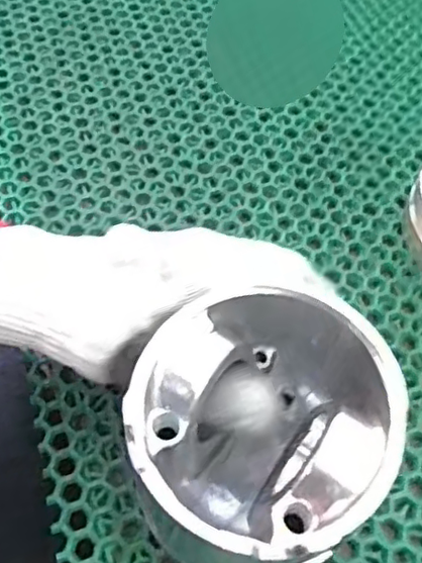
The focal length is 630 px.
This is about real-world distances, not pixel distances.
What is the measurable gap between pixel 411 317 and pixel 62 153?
8.90 inches

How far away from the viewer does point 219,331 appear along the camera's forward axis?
0.234m

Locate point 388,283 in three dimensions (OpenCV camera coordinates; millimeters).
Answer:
(96, 0, 343)

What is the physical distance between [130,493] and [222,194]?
176 millimetres

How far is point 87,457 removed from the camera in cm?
28.9

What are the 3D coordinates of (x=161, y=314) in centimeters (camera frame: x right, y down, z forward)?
(-1.9, 1.2, 23.6)

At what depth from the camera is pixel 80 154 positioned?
0.383 metres

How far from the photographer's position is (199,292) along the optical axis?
24.1 cm

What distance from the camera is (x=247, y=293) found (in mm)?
238

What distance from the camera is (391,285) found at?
0.343m

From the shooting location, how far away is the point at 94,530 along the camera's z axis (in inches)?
10.77

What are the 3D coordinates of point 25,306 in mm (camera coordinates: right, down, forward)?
(-72, 9, 246)

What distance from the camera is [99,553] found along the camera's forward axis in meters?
0.269

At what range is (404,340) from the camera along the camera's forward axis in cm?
32.7
